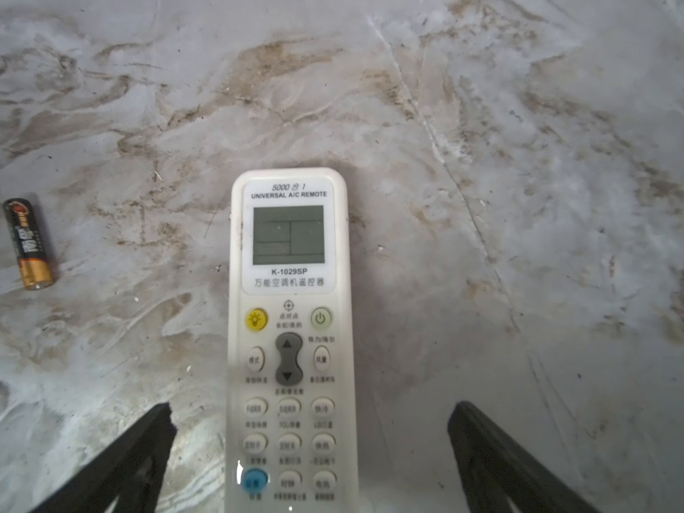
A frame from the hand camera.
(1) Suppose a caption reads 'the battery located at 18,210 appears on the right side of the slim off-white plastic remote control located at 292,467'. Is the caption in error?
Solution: Yes.
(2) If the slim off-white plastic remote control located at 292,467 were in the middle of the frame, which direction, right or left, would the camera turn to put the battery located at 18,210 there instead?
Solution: Left.
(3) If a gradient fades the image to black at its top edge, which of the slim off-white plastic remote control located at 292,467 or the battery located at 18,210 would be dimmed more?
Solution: The battery.
